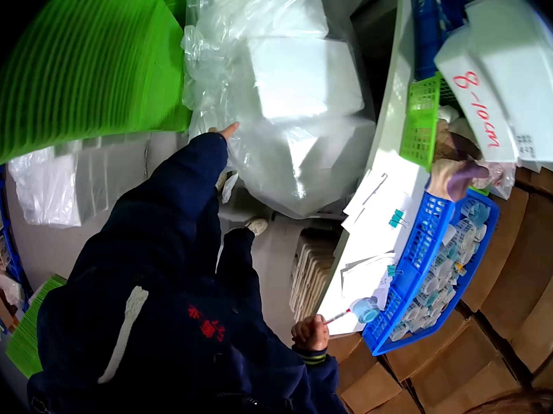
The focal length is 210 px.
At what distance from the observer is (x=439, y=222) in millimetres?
398

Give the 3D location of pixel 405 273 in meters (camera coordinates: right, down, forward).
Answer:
(0.355, 0.179, 0.486)

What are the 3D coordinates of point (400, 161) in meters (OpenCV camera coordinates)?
(0.278, -0.108, 0.413)

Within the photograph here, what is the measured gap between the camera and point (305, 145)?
50.0 centimetres

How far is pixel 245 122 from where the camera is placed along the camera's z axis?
1.863ft

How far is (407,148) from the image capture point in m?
0.369

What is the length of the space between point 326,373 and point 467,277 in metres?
0.670

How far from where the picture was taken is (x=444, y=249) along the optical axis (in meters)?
0.475

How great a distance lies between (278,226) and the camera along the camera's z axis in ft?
3.953

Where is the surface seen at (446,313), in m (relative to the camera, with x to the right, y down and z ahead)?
(0.702, 0.432, 0.578)

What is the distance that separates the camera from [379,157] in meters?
0.399

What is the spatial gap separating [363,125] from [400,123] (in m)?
0.165

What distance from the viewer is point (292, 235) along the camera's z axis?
1.263 m

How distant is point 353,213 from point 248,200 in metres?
0.775

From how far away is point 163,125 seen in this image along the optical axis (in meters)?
0.518

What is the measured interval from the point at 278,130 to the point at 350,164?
0.779 ft

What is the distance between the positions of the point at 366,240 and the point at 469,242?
0.414 metres
